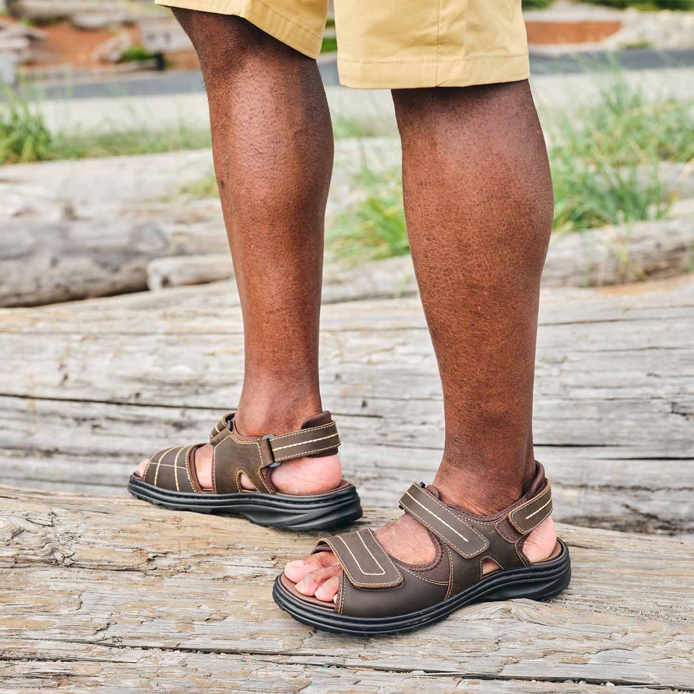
1. How long is the brown leather sandal at (439, 579) at its longest point? A rough figure will do.
approximately 11 inches
2. Please report the distance between the lens and the brown leather sandal at (439, 579). A rough figure will do.
approximately 46 inches
3. I'm curious how wide the brown leather sandal at (439, 579) is. A rough figure will do.
approximately 5 inches
